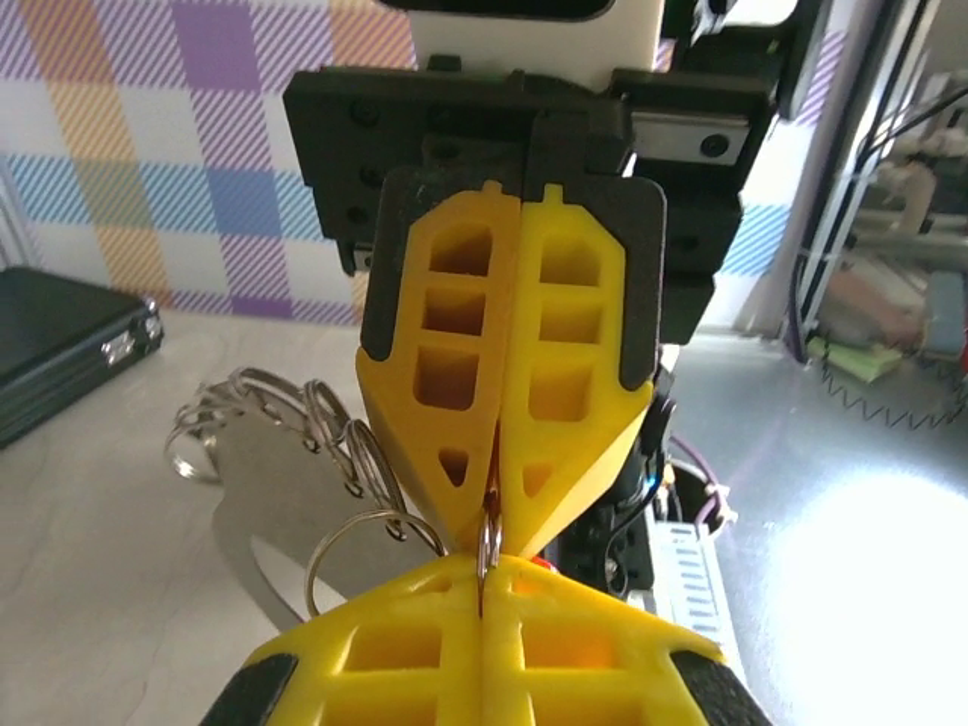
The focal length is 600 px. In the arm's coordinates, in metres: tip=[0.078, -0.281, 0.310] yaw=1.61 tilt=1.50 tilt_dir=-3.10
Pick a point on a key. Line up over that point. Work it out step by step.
Key: at (489, 548)
Going straight down, the gripper lands: below the picture
Gap right in the picture ~ 0.001 m
Gap up in the picture ~ 0.001 m
Picture right, in the arm's axes = (cos(yaw), sin(yaw)) = (cos(1.61), sin(1.61)) = (-0.039, 0.999)
Picture up, in the arm's axes = (-sin(yaw), cos(yaw)) = (-0.999, -0.039)
Move = gap right * picture right + gap up * picture up = 0.001 * (-0.039, 0.999) + 0.001 * (-0.999, -0.039) = (-0.001, 0.001) m
Goal = tip + move = (0.078, -0.281) + (-0.001, 0.001) = (0.077, -0.280) m
Distance to move = sqrt((-0.001)**2 + 0.001**2) = 0.001 m
Lined up to begin with (within 0.02 m)? 0.001 < 0.02, so yes
